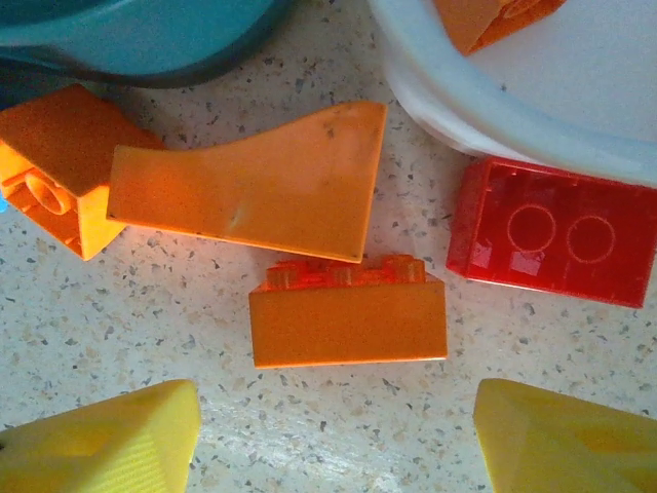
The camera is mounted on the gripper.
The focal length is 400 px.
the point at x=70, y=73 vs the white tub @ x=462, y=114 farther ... the point at x=70, y=73
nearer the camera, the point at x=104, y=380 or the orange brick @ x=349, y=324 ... the orange brick @ x=349, y=324
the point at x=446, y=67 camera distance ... 60 millimeters
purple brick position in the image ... purple brick not visible
